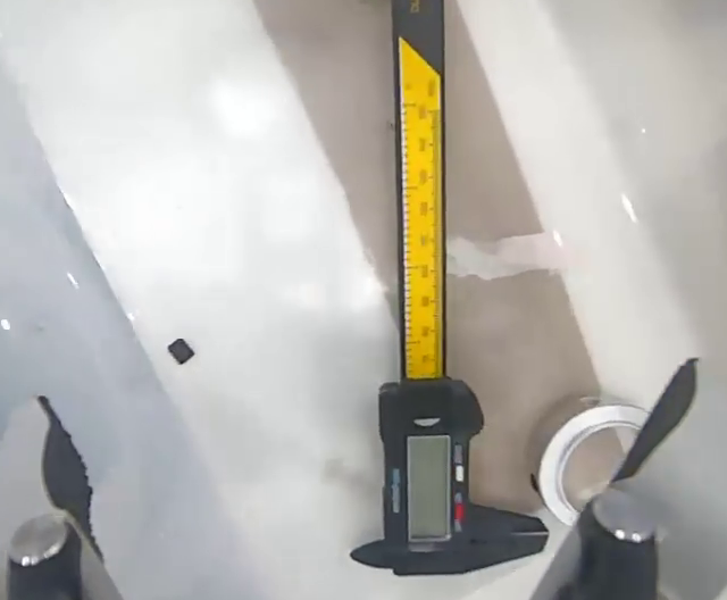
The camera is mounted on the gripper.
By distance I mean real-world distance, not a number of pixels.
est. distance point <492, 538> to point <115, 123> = 7.7 inches
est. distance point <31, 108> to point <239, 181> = 2.9 inches
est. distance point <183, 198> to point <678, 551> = 6.7 inches
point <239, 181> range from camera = 7.4 inches
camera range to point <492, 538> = 7.5 inches
